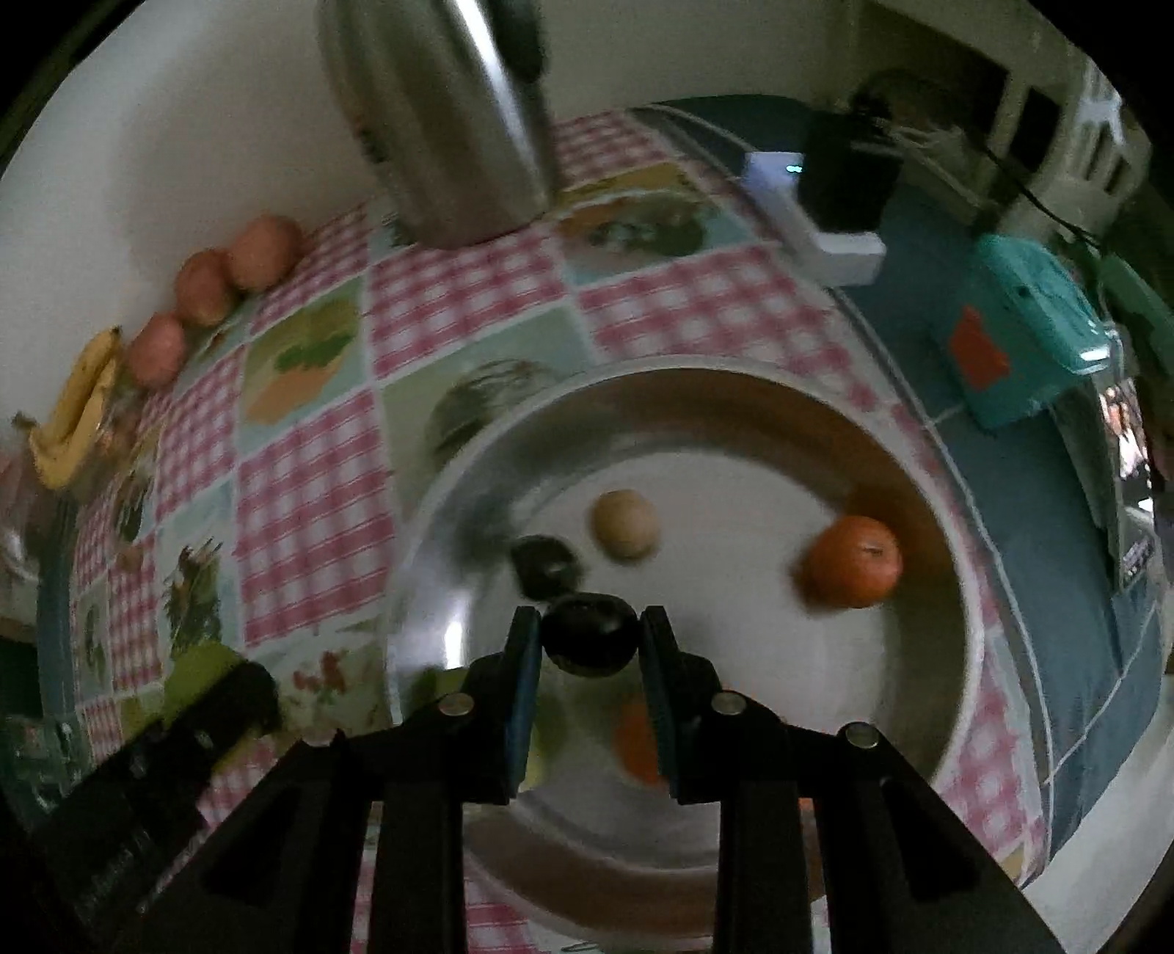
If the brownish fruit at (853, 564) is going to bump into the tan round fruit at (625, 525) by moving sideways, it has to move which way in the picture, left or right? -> Left.
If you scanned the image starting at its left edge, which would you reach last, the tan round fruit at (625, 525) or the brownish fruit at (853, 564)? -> The brownish fruit.
